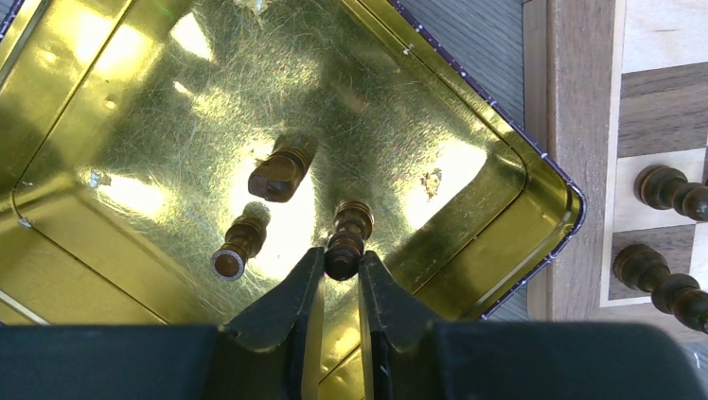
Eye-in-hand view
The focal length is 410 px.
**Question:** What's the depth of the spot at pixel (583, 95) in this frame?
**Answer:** 0.144 meters.

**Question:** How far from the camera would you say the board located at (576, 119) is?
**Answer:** 0.146 meters.

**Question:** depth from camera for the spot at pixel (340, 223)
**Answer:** 0.169 meters.

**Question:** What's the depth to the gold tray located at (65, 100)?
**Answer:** 0.166 meters.

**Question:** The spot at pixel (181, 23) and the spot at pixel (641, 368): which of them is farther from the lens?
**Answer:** The spot at pixel (181, 23).

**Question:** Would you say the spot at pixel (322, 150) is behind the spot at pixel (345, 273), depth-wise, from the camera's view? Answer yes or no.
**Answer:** Yes.

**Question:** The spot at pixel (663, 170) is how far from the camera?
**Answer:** 0.145 meters.

